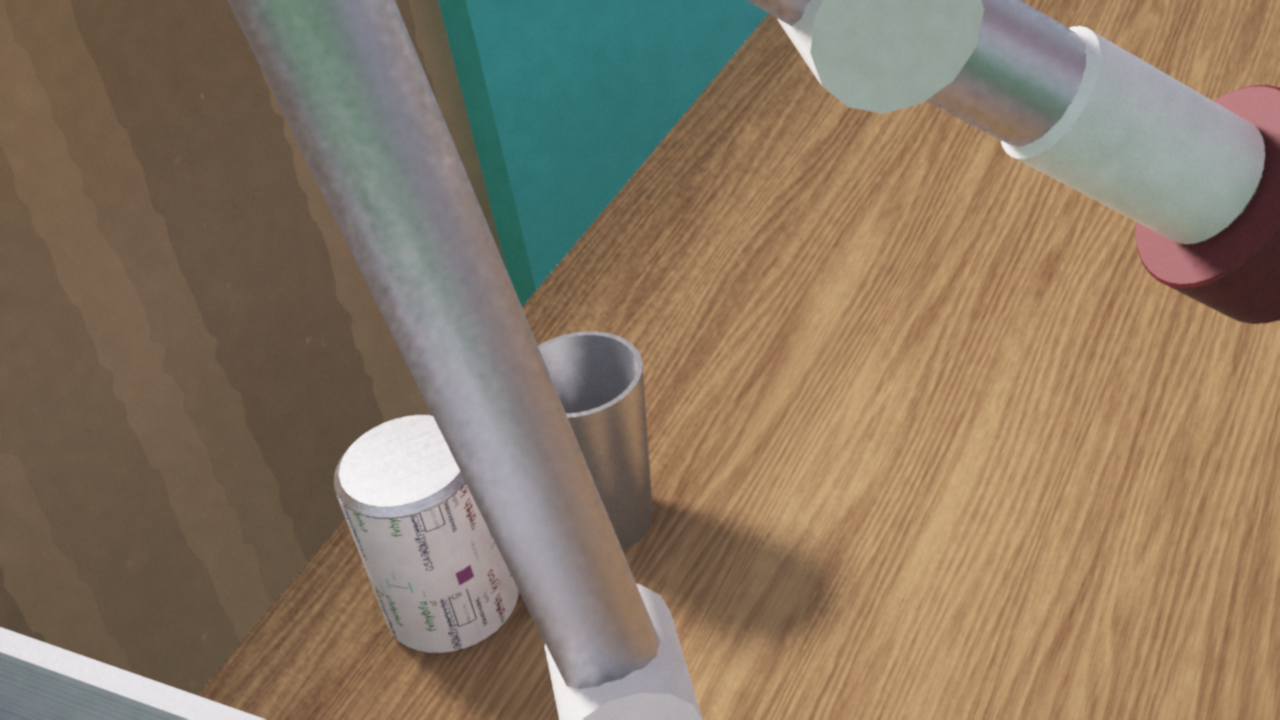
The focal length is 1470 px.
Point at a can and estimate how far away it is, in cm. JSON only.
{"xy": [423, 538], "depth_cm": 72.3}
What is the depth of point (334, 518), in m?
1.334
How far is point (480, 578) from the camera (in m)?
0.756
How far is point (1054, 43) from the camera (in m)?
0.453
